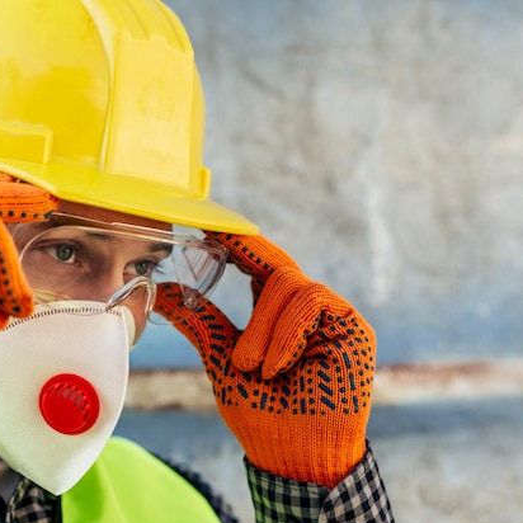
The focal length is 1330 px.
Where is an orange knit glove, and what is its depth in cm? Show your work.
Location: (287, 366)
Endpoints: (224, 234), (335, 483)
Apparent span = sqrt((335 - 224)**2 + (483 - 234)**2) = 273 px
Physical span ~ 18.3 cm
Distance from the camera = focal length * physical span / apparent span = 1330 * 18.3 / 273 = 89.2 cm
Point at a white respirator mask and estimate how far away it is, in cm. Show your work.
Location: (55, 390)
Endpoints: (22, 474), (90, 301)
Apparent span = sqrt((90 - 22)**2 + (474 - 301)**2) = 186 px
Physical span ~ 11.0 cm
Distance from the camera = focal length * physical span / apparent span = 1330 * 11.0 / 186 = 78.7 cm
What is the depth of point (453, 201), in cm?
117.0
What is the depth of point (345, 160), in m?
1.170
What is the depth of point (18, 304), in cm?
68.2
